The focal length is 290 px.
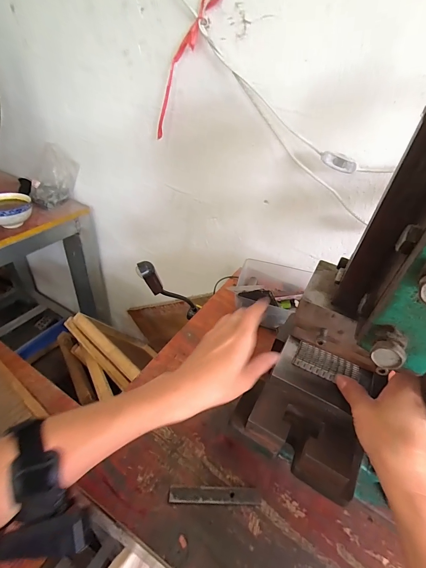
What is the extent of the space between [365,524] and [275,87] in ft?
1.997

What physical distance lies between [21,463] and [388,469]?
0.943ft

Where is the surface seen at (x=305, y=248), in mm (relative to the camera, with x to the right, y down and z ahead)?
(184, -70, 573)

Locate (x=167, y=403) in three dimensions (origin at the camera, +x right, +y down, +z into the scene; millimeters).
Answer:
(-41, 109, 264)

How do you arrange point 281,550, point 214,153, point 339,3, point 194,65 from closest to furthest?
point 281,550, point 339,3, point 194,65, point 214,153

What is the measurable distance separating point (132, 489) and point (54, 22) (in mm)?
919

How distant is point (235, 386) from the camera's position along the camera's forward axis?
0.283 m

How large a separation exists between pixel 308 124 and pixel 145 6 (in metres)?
0.372

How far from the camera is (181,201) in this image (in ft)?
2.294

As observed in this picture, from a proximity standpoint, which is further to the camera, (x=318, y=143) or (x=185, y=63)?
(x=185, y=63)

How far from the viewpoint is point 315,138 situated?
0.469 m

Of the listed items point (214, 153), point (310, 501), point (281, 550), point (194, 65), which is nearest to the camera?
point (281, 550)

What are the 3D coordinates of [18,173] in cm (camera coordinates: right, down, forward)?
(-67.4, -38.4, 99.9)

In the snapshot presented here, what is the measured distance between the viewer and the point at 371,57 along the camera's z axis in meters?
0.397

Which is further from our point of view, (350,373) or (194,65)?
(194,65)

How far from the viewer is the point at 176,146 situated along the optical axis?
24.91 inches

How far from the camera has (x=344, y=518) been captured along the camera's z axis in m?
0.322

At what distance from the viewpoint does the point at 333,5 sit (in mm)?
400

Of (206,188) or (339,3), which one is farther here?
(206,188)

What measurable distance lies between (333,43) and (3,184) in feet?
3.554

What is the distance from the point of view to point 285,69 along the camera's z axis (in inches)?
17.98

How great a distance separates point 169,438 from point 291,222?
436 millimetres

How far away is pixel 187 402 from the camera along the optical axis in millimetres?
270
